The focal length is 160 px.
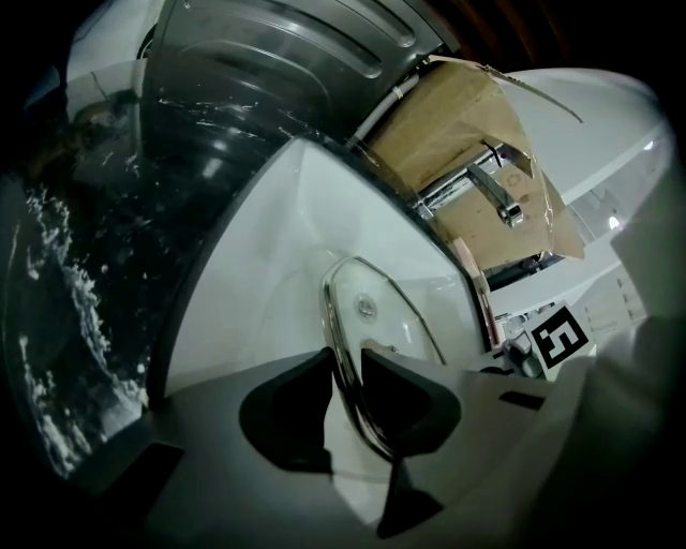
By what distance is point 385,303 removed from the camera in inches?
12.81

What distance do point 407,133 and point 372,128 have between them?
0.109 m

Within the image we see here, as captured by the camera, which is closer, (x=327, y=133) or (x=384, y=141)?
(x=327, y=133)

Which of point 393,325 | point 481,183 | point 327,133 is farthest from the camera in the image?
point 393,325

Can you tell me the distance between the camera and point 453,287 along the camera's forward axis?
34.2 cm

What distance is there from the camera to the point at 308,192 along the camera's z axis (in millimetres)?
192

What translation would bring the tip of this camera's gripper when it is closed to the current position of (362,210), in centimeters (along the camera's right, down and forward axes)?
(2.0, -14.1, 10.8)

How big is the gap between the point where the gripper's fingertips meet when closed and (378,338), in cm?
18.7

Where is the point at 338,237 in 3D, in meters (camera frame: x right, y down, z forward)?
(-0.008, -0.056, 0.250)

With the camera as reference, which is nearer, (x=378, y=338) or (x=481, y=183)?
(x=481, y=183)

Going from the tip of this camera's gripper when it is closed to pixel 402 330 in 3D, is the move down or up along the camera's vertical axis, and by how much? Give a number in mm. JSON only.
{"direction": "down", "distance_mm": 67}

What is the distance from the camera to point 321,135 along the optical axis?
0.135 metres

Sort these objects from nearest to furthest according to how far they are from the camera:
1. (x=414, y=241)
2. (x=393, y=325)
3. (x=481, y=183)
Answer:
(x=481, y=183) → (x=414, y=241) → (x=393, y=325)

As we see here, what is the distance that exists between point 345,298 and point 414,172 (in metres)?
0.271

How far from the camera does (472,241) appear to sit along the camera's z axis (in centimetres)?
36.6

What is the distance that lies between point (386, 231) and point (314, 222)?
4.38 inches

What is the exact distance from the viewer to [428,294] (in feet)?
1.193

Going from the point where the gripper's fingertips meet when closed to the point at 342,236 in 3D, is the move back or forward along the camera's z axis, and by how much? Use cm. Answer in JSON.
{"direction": "forward", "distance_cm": 13.9}

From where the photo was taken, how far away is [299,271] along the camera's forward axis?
0.623 ft

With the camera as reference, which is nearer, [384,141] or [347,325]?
[347,325]

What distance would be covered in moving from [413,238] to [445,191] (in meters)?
0.099

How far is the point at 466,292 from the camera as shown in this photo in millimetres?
329

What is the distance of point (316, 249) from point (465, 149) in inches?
12.12

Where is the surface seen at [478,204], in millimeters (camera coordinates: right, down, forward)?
(295, -150, 276)

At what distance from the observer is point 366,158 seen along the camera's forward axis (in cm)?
17.9

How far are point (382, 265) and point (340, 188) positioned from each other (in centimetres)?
16.6

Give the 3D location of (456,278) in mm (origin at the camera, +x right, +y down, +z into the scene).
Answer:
(268, 12, 339)
